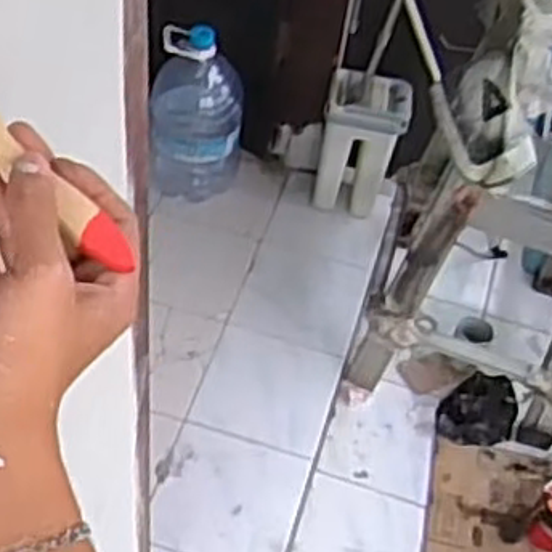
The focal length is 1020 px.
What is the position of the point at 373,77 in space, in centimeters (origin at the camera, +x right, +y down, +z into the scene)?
(23.3, -47.6, 246.0)

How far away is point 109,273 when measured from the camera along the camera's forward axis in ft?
1.470

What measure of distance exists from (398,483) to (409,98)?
0.890 meters

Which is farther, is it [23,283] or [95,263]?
[95,263]

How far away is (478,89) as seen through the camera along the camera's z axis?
1746mm

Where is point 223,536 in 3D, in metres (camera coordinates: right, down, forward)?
(-0.105, 0.523, 2.052)

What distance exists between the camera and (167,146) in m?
2.603

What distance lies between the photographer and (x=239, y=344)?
7.593ft

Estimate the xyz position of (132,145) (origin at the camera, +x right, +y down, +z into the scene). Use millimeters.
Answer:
(-119, -109, 848)

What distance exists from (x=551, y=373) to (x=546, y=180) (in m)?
0.727

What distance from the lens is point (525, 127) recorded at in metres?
1.702

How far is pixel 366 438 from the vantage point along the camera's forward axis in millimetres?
2265

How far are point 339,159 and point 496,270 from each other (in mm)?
524

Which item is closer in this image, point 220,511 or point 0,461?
point 0,461

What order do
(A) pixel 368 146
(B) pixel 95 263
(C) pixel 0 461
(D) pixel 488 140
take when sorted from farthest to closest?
(A) pixel 368 146 > (D) pixel 488 140 > (B) pixel 95 263 > (C) pixel 0 461

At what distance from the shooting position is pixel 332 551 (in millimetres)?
2074

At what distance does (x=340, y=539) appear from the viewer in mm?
2091

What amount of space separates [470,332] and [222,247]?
704 millimetres

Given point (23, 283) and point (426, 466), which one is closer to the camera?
point (23, 283)

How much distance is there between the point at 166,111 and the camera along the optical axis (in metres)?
2.556

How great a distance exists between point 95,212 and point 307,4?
7.233 feet

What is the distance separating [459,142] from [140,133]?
1053 mm

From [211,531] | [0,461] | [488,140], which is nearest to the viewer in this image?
[0,461]
